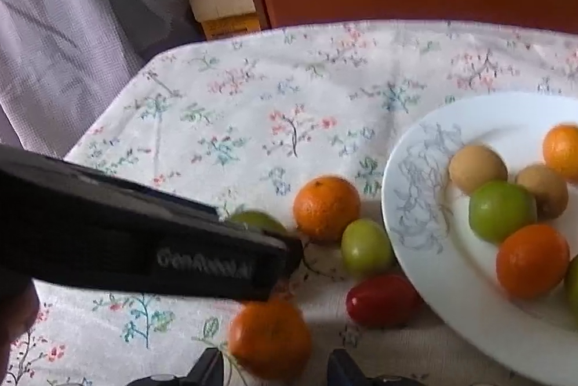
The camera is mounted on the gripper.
Input: After a 180-degree roll of the camera about its lens axis, is the orange @ x=531, y=263 pictured to the right or left of the dark red tomato @ x=386, y=300?
Output: Left
Input: If one sentence says the white plate @ x=525, y=337 is not left of centre and another says the white plate @ x=525, y=337 is not right of centre, which sentence is wrong, the first or the second?
Output: The second
Input: After a left-right mirror of this image, would the part of the white plate @ x=525, y=337 sit in the left or right half?
Output: Left
Input: For a person facing the camera, which one is on their right, the dark red tomato @ x=386, y=300 or the green fruit @ x=502, y=209?
Output: The dark red tomato
Input: If the photo were flipped horizontally, which side would the green fruit @ x=502, y=209 be on, left or right?
Output: Left
